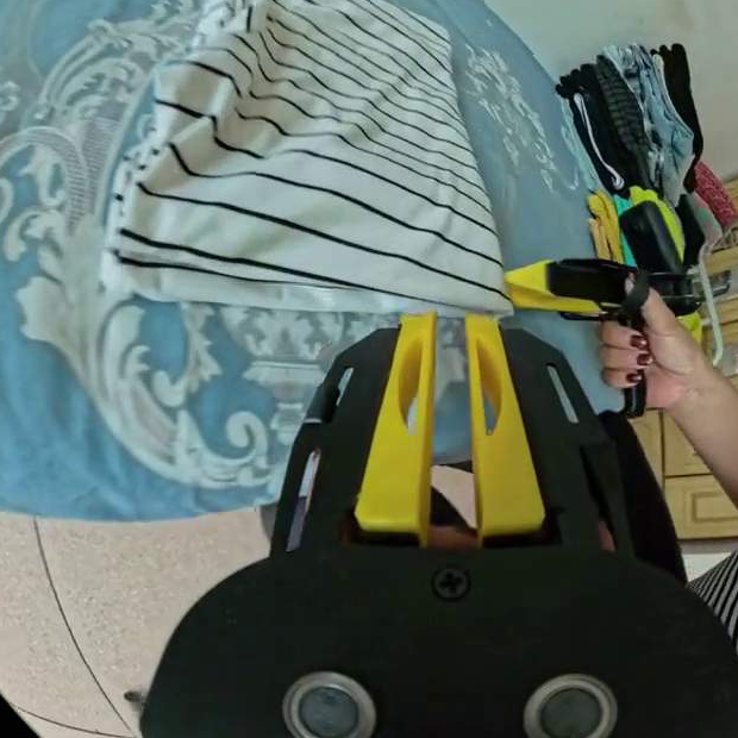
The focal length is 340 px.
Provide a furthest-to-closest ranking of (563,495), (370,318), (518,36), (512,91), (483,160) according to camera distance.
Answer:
(518,36)
(512,91)
(483,160)
(370,318)
(563,495)

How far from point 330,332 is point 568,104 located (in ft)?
3.537

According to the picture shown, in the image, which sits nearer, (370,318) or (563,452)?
(563,452)

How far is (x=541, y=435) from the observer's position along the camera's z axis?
74mm

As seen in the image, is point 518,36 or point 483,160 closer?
point 483,160

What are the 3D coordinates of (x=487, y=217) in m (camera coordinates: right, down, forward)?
(0.092, -0.123, 0.240)

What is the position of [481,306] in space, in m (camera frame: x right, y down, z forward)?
(0.083, -0.046, 0.235)

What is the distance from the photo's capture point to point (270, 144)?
16.7 cm

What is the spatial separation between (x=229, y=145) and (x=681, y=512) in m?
2.226

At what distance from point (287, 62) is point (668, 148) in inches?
35.14

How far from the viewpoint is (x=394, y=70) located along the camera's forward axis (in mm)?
251

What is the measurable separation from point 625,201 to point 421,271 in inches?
26.27

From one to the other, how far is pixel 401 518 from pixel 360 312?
16.0cm

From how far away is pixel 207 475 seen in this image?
0.162 m

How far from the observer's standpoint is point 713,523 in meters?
1.045

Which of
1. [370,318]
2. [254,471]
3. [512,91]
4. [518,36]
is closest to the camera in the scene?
[254,471]

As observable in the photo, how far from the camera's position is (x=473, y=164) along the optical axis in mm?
254

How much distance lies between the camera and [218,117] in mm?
146

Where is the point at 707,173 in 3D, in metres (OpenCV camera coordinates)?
(1.366, -0.805, 0.734)

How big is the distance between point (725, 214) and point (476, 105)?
129.6cm

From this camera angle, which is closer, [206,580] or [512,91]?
[512,91]

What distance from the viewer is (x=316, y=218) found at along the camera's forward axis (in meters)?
0.171

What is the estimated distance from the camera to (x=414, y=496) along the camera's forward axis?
70 millimetres
